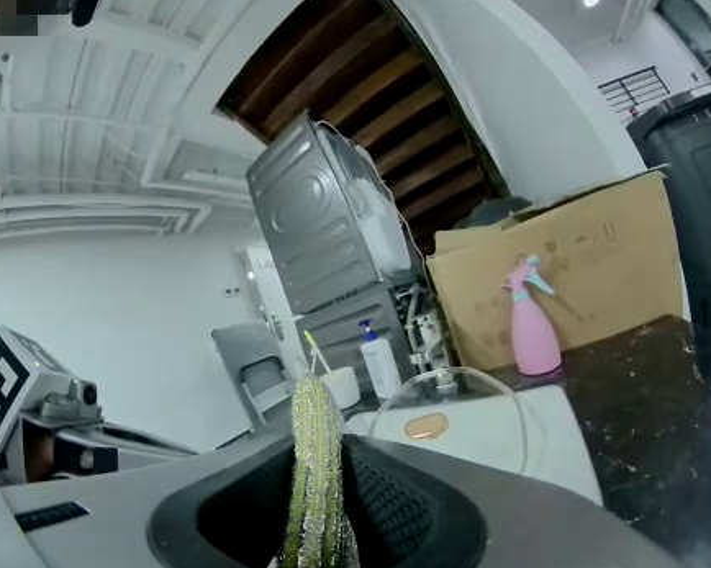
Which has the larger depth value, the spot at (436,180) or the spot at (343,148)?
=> the spot at (436,180)
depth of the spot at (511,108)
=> 102 centimetres
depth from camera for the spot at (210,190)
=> 195 centimetres
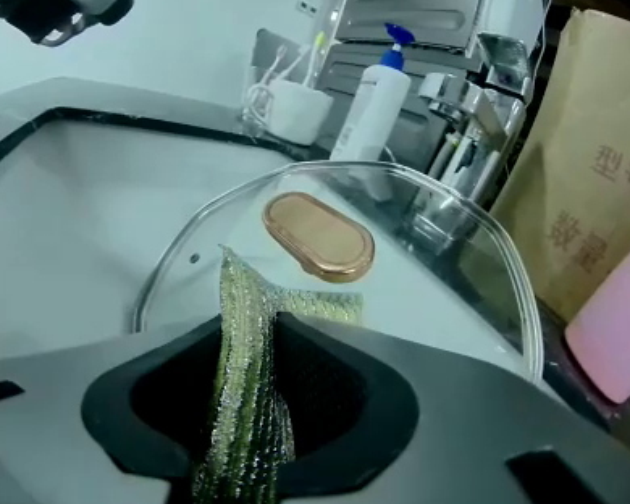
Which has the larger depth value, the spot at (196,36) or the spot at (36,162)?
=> the spot at (196,36)
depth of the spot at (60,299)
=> 13 centimetres
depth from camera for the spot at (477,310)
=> 19 centimetres
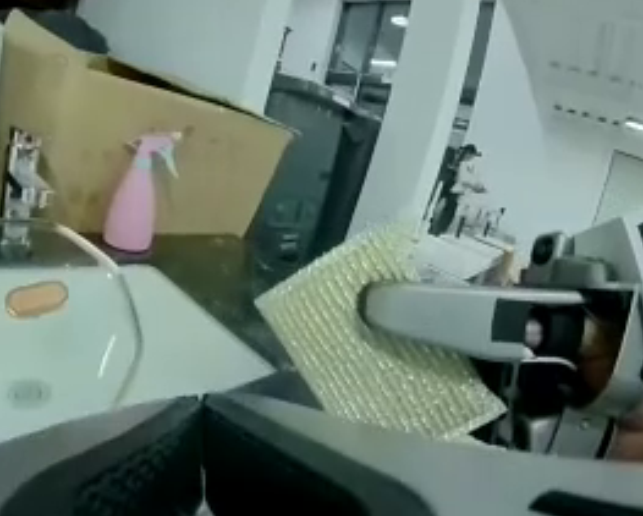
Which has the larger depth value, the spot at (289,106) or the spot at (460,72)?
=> the spot at (460,72)
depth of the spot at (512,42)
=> 499 centimetres
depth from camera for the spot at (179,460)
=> 9 centimetres
